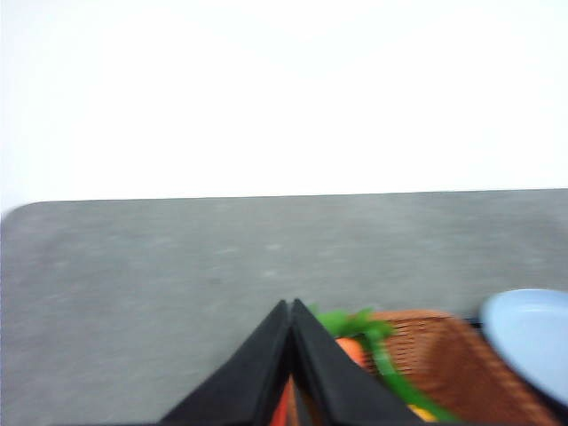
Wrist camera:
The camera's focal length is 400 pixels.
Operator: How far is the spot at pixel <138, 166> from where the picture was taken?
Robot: 0.744 metres
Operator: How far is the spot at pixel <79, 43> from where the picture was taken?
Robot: 0.640 metres
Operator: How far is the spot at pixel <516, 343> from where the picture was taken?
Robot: 0.473 metres
